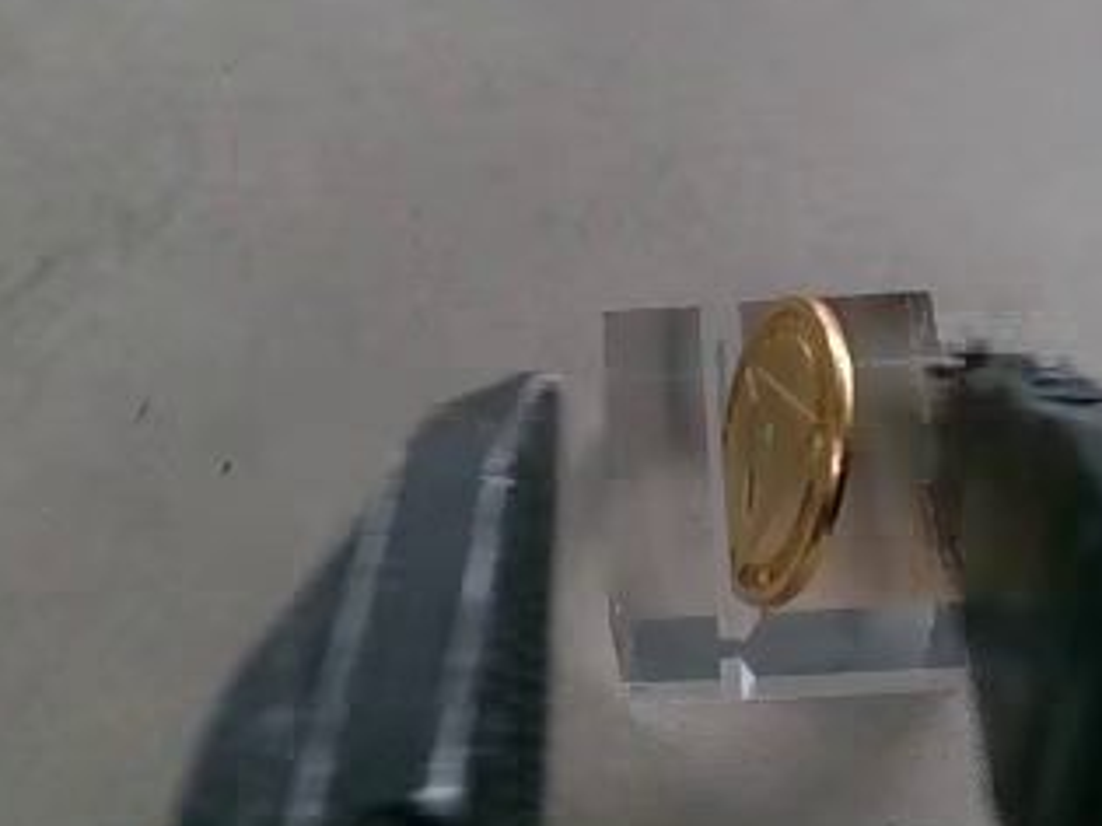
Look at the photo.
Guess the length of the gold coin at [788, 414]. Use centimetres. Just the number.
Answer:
2.2
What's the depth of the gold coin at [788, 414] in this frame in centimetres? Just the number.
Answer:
9.9
